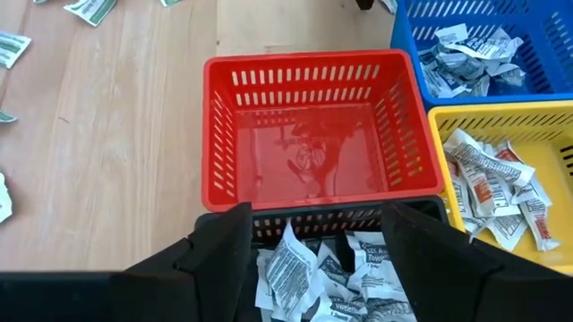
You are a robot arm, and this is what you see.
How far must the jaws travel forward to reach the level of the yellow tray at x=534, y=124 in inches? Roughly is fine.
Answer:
About 5 inches along the axis.
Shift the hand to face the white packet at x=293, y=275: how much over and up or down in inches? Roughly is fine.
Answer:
0 inches left and 3 inches down, roughly.
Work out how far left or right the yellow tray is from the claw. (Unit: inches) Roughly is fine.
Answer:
My estimate is 7 inches right.
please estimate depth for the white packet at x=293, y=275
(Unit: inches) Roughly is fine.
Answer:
About 7 inches.
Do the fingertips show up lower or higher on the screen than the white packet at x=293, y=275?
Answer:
In the picture, the fingertips appear higher than the white packet at x=293, y=275.
